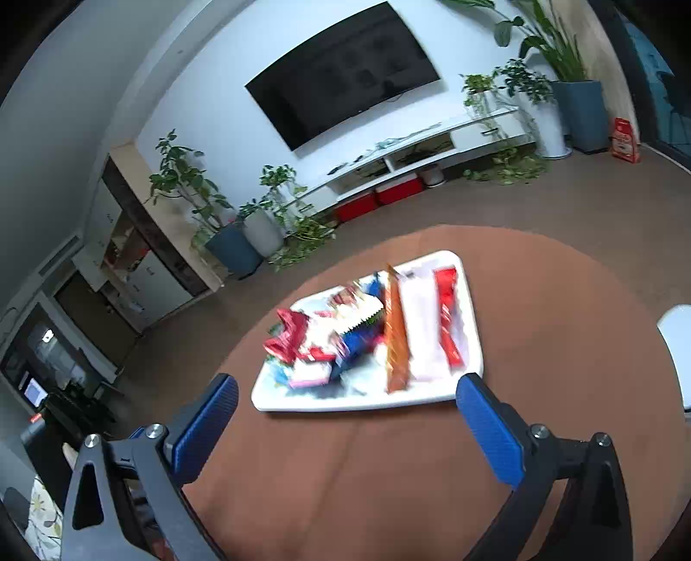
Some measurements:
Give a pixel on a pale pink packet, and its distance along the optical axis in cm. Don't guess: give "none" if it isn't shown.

column 421, row 328, 21 centimeters

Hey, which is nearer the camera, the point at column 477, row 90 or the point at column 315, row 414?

The point at column 315, row 414

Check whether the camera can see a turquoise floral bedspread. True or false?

False

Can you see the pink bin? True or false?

False

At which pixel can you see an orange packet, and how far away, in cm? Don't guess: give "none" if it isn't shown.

column 395, row 337, 22 centimeters

